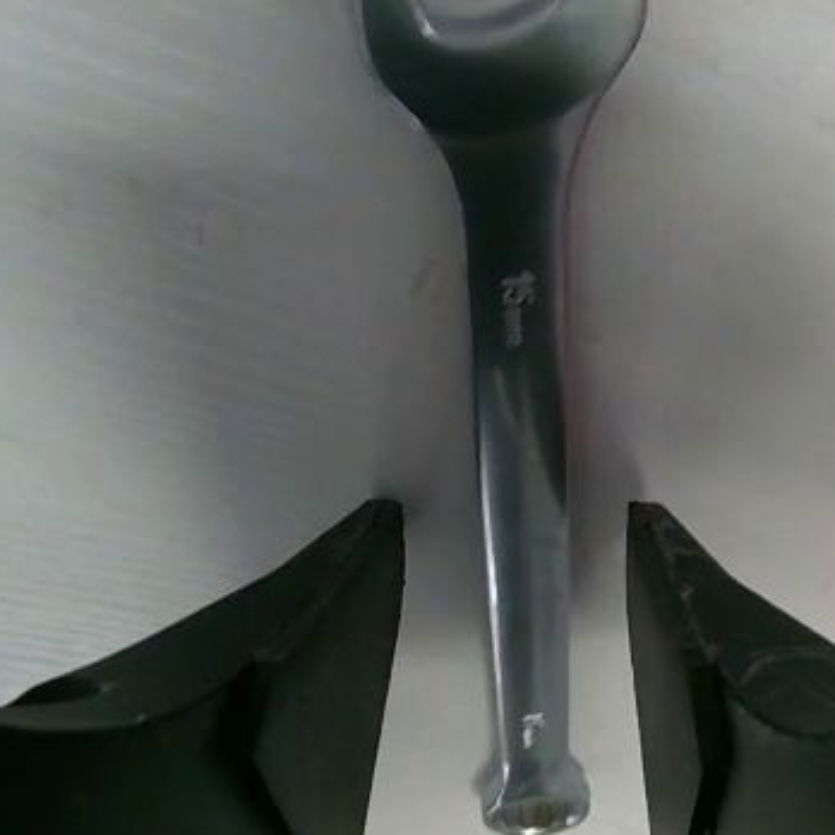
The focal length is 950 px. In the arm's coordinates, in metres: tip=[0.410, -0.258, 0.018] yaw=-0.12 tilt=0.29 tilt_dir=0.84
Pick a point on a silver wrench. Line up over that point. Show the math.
Silver wrench: pixel (514, 308)
Where the gripper would land: (511, 518)
Gap right in the picture ≈ 0.001 m
Gap up in the picture ≈ 0.040 m
Picture right, in the arm's axes = (cos(yaw), sin(yaw)) = (cos(-0.12), sin(-0.12)) = (0.993, -0.120)
Picture up, in the arm's axes = (-sin(yaw), cos(yaw)) = (0.120, 0.993)
Move = gap right × picture right + gap up × picture up = 0.001 × (0.993, -0.120) + 0.040 × (0.120, 0.993) = (0.006, 0.040) m
Target = tip + move = (0.410, -0.258) + (0.006, 0.040) = (0.416, -0.218) m
Length of the move = √(0.006² + 0.040²) = 0.040 m
Lined up before moving (within 0.02 m)? 0.040 ≥ 0.02, so no
